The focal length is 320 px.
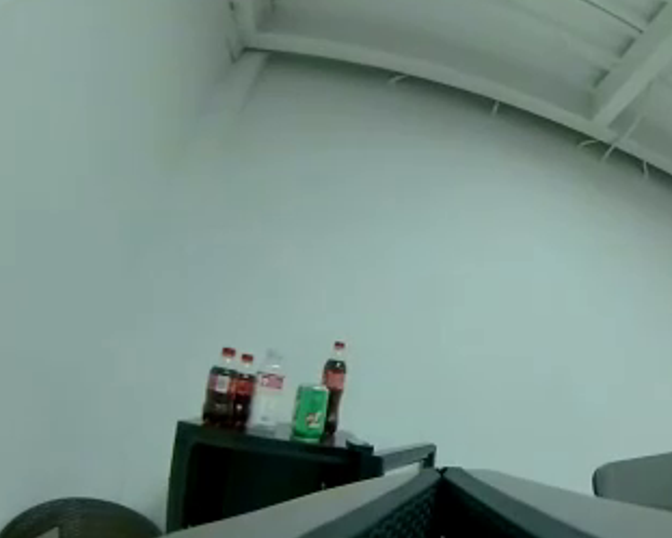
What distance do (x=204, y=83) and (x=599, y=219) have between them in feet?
6.81

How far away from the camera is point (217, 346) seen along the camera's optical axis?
1207 millimetres

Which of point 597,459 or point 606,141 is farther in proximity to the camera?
point 606,141

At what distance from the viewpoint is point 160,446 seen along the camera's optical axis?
1.08 m

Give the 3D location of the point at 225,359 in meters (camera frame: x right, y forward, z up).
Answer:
(-0.236, 0.686, -0.184)

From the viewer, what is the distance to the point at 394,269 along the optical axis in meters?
1.29

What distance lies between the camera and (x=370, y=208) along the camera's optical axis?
139.4 cm

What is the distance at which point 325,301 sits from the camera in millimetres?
1256

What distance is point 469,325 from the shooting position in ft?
3.92

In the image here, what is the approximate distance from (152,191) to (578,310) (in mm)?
1890

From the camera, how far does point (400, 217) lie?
1377 mm

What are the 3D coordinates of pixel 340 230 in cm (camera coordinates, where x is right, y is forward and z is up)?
(1.5, 136.1, 15.9)

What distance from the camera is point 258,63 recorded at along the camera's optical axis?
1.65 meters

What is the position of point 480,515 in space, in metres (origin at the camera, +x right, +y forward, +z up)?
(0.034, 0.065, -0.065)

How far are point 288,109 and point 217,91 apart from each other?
36.7 cm

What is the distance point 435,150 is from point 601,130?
97.5 cm

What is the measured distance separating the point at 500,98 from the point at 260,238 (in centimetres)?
136.2

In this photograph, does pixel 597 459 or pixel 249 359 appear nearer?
pixel 249 359

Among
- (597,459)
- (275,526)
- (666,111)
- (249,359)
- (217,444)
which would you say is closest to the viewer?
(275,526)

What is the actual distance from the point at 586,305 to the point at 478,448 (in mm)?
841

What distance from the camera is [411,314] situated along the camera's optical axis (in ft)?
4.01

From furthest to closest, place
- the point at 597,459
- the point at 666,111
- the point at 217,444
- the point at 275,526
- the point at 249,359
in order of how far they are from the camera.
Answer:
the point at 666,111 → the point at 597,459 → the point at 249,359 → the point at 217,444 → the point at 275,526

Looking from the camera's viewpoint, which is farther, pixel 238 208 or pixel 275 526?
pixel 238 208
